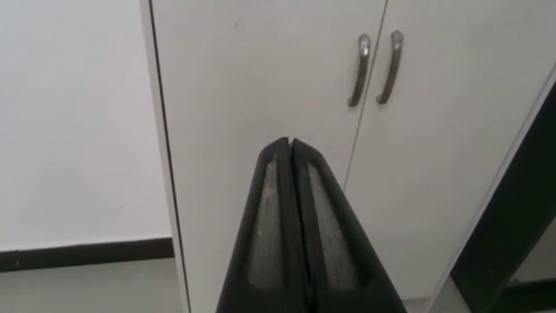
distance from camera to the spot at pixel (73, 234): 973 millimetres
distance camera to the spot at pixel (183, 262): 658 millimetres
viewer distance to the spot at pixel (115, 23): 699 millimetres
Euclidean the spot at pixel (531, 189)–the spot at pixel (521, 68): 348 millimetres
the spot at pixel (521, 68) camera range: 566 millimetres
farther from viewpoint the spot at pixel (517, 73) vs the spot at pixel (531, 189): the spot at pixel (531, 189)
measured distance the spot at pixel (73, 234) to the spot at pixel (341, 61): 771 millimetres
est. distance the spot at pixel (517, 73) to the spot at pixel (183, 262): 524 millimetres
